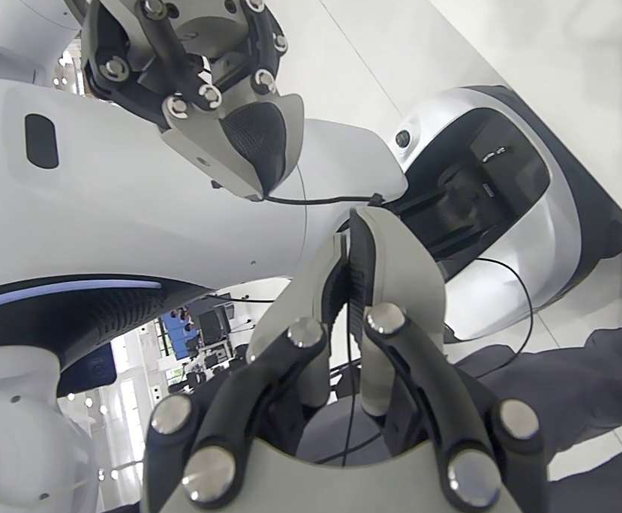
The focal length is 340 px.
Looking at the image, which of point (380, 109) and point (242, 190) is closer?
point (242, 190)

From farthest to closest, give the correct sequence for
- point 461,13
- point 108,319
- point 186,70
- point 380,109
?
point 380,109
point 108,319
point 461,13
point 186,70

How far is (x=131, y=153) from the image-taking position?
36.4 centimetres

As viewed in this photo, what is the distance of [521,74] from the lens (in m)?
0.269

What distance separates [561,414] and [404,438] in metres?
0.657

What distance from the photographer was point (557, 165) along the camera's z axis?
555 millimetres

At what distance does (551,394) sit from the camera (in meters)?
0.543

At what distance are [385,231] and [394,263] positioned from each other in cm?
1.3

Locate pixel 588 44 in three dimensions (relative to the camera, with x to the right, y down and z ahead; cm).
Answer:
(21.7, -16.6, 21.9)

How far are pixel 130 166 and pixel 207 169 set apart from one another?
24.8cm

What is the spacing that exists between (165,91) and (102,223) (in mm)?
247

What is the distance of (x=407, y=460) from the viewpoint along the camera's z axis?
0.063 meters

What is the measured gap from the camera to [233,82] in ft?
0.514

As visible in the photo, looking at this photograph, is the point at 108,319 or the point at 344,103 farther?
the point at 344,103

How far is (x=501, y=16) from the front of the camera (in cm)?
26.9

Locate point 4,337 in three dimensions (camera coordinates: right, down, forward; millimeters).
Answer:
(-245, 62, 318)

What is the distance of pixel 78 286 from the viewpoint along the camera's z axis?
0.336 meters
